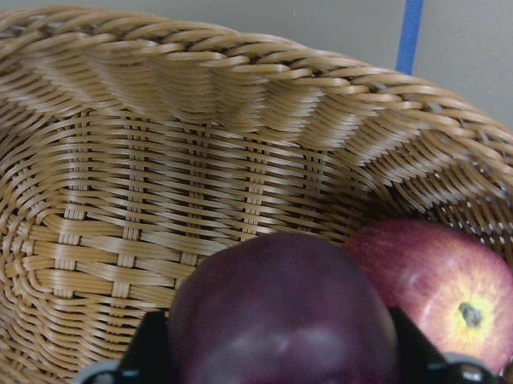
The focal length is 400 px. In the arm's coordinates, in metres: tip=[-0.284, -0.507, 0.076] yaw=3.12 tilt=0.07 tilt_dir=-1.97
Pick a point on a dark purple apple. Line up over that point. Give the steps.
Dark purple apple: pixel (282, 312)
Where the gripper would land: (260, 275)
Gap right in the picture ≈ 0.000 m
Gap up in the picture ≈ 0.022 m, ignoring height (the point only appears below the landing spot because of the viewpoint)
Picture right, in the arm's axes = (cos(yaw), sin(yaw)) = (cos(3.12), sin(3.12)) = (-1.000, 0.022)
Picture up, in the arm's axes = (-sin(yaw), cos(yaw)) = (-0.022, -1.000)
Move = gap right × picture right + gap up × picture up = 0.000 × (-1.000, 0.022) + 0.022 × (-0.022, -1.000) = (0.000, -0.022) m
New position = tip + move = (-0.284, -0.507) + (0.000, -0.022) = (-0.284, -0.529) m
Distance to move = √(0.000² + (-0.022)²) = 0.022 m
Lined up before moving (within 0.02 m)? 0.022 ≥ 0.02, so no
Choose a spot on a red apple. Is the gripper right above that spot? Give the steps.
Red apple: pixel (445, 282)
Where the gripper would land: (260, 275)
Gap right in the picture ≈ 0.069 m
Gap up in the picture ≈ 0.015 m
Picture right, in the arm's axes = (cos(yaw), sin(yaw)) = (cos(3.12), sin(3.12)) = (-1.000, 0.022)
Picture up, in the arm's axes = (-sin(yaw), cos(yaw)) = (-0.022, -1.000)
Move = gap right × picture right + gap up × picture up = 0.069 × (-1.000, 0.022) + 0.015 × (-0.022, -1.000) = (-0.069, -0.013) m
New position = tip + move = (-0.284, -0.507) + (-0.069, -0.013) = (-0.353, -0.520) m
Distance to move = √((-0.069)² + (-0.013)²) = 0.070 m
Lined up (within 0.02 m)? 0.070 ≥ 0.02, so no
